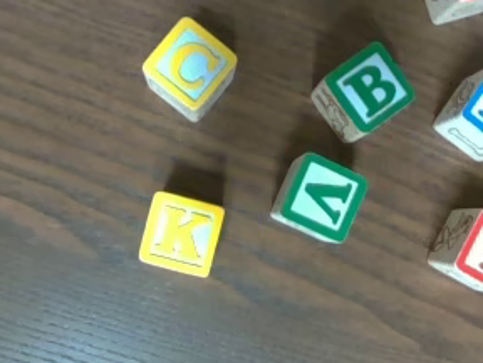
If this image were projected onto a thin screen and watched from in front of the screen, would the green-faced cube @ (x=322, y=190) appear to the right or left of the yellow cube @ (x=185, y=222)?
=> Right
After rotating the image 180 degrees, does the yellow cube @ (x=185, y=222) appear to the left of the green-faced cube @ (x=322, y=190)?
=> No
